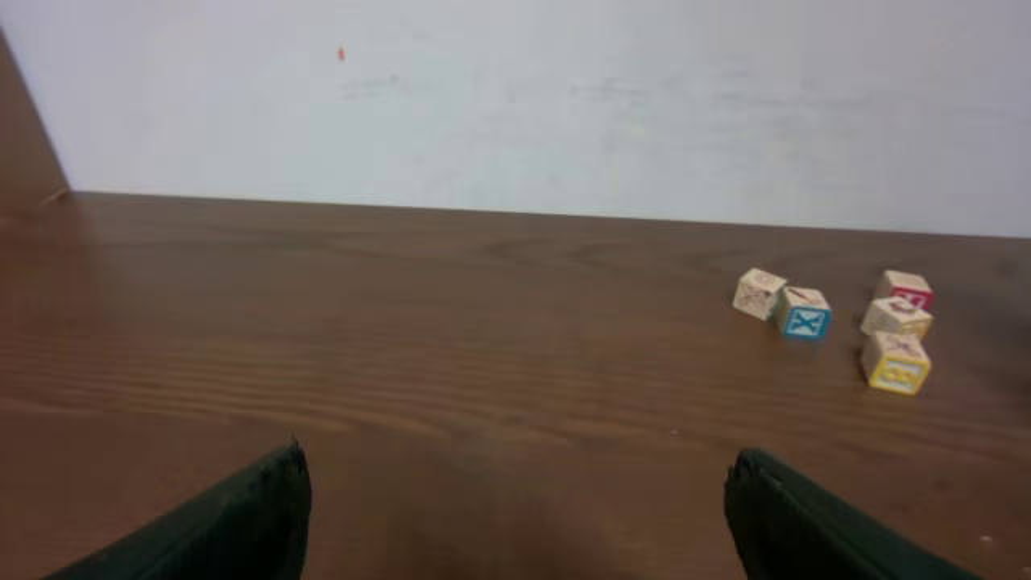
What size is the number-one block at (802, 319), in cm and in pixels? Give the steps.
Actual span: about 3.9 cm
Edges: (801, 337), (806, 289)
Span in pixels = sqrt((806 - 801)^2 + (337 - 289)^2) = 48 px
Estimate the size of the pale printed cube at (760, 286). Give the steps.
Actual span: about 3.6 cm
Edges: (750, 312), (766, 272)
Span in pixels = sqrt((766 - 750)^2 + (312 - 272)^2) = 43 px
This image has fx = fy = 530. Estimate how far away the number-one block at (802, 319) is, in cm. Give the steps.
Depth = focal length * actual span / span in pixels = 530 * 3.9 / 48 = 43.1 cm
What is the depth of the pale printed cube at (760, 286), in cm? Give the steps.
Depth = focal length * actual span / span in pixels = 530 * 3.6 / 43 = 44.4 cm
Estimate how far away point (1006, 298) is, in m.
0.464
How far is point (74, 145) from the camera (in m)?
0.608
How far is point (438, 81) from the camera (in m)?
0.555
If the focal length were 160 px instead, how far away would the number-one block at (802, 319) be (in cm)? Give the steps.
Depth = focal length * actual span / span in pixels = 160 * 3.9 / 48 = 13.0 cm
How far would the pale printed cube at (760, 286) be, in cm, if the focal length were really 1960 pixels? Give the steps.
Depth = focal length * actual span / span in pixels = 1960 * 3.6 / 43 = 164.1 cm
